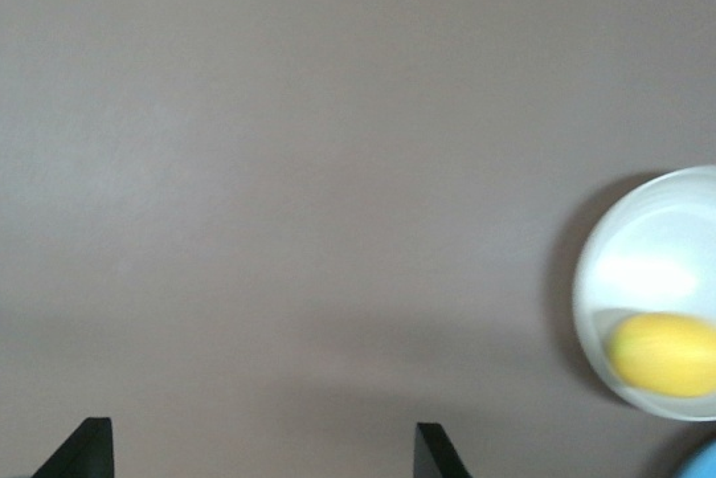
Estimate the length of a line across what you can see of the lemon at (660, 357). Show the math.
Actual span ≈ 6.0 cm
Opposite edges: (660, 313), (660, 395)
Span in the image = 395 − 313 = 82 px
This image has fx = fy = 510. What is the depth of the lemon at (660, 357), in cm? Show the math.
Depth = focal length × actual span / span in the image = 510 × 6.0 / 82 = 37.3 cm
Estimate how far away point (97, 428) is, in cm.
14.0
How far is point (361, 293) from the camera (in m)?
0.413
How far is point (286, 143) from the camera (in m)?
0.407
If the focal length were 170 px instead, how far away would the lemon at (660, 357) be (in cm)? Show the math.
Depth = focal length × actual span / span in the image = 170 × 6.0 / 82 = 12.4 cm
